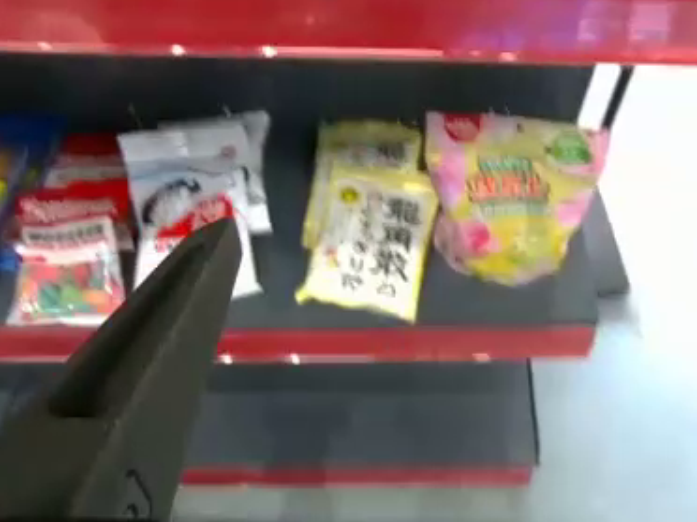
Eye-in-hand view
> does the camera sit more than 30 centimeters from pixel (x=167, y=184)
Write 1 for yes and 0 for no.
1
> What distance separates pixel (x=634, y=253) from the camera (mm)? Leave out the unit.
1247
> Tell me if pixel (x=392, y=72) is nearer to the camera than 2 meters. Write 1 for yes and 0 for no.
1
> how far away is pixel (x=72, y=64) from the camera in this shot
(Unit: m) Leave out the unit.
0.783
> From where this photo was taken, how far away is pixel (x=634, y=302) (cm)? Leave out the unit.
118.4
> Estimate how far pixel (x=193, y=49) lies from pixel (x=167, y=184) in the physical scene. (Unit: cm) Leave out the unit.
41.0
